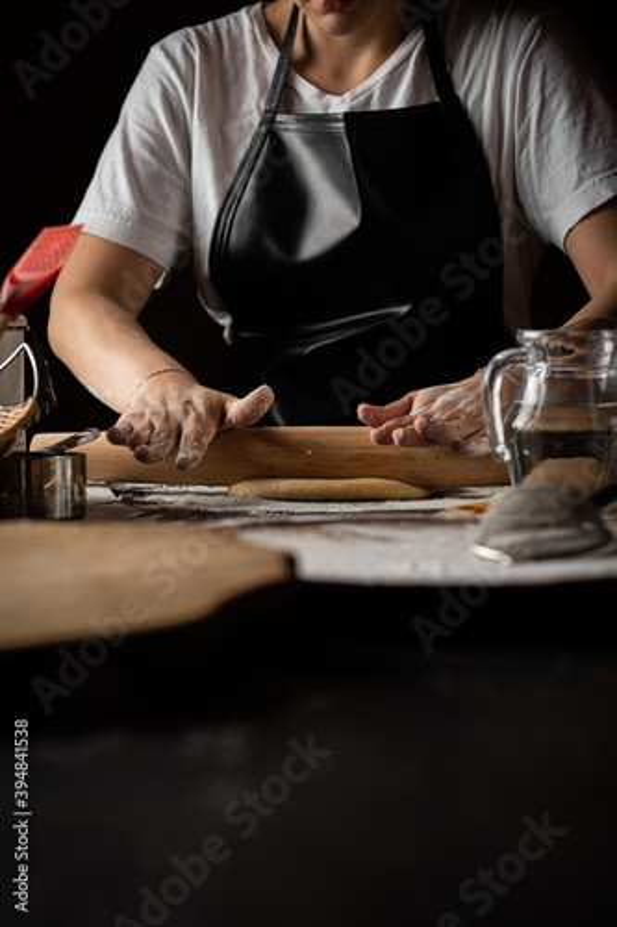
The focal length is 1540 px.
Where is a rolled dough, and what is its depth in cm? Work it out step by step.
Position in the image: (328, 488)
Endpoints: (230, 488), (430, 490)
Apparent span = sqrt((430 - 230)**2 + (490 - 488)**2) = 200 px
Actual span ~ 16.8 cm
Distance = focal length * actual span / apparent span = 1540 * 16.8 / 200 = 129.4 cm
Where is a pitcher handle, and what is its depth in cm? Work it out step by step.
Position in the image: (495, 399)
Endpoints: (495, 457), (503, 351)
Apparent span = sqrt((503 - 495)**2 + (457 - 351)**2) = 106 px
Actual span ~ 7.7 cm
Distance = focal length * actual span / apparent span = 1540 * 7.7 / 106 = 111.9 cm
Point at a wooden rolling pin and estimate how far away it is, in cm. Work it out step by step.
Position in the image: (291, 460)
Endpoints: (32, 445), (503, 464)
Apparent span = sqrt((503 - 32)**2 + (464 - 445)**2) = 471 px
Actual span ~ 40.9 cm
Distance = focal length * actual span / apparent span = 1540 * 40.9 / 471 = 133.7 cm
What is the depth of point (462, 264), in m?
1.73
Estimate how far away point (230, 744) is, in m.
0.87
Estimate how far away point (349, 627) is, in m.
0.90
